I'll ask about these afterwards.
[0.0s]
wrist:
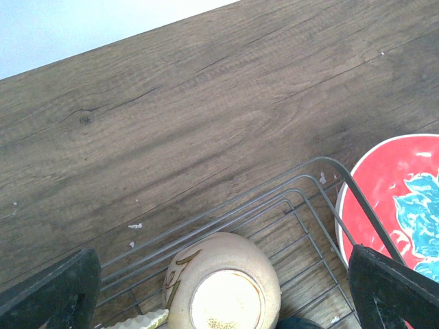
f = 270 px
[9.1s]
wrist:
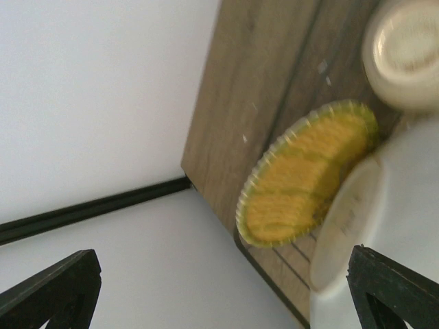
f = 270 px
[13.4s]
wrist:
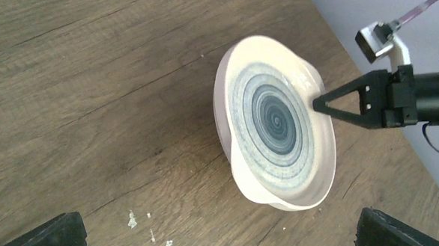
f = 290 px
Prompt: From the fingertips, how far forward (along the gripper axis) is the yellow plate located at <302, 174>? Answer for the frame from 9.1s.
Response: 0.18 m

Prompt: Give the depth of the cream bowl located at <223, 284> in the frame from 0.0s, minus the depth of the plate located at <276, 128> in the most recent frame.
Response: -0.10 m

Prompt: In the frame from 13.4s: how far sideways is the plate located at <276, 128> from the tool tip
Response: 0.06 m to the right

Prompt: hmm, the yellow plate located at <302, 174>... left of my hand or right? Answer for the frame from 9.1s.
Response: right

